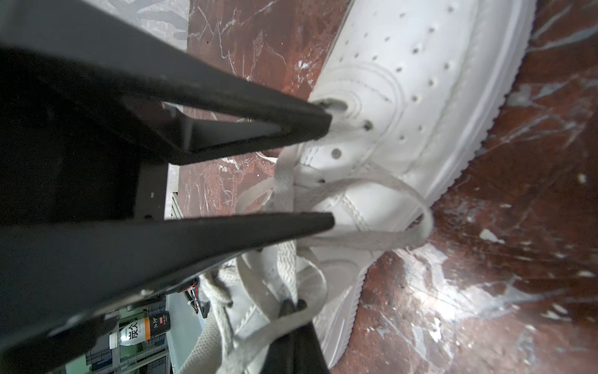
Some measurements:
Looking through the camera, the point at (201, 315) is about 43.2 centimeters away.
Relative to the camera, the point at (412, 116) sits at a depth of 7.4 centimeters.
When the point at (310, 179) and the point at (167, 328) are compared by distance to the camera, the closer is the point at (310, 179).
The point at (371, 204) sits 8.8 centimeters from the camera.
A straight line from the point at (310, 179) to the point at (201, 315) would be 46.5 centimeters long.
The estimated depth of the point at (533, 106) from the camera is 9.0 centimeters.
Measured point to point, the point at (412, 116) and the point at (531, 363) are 11.5 centimeters apart.
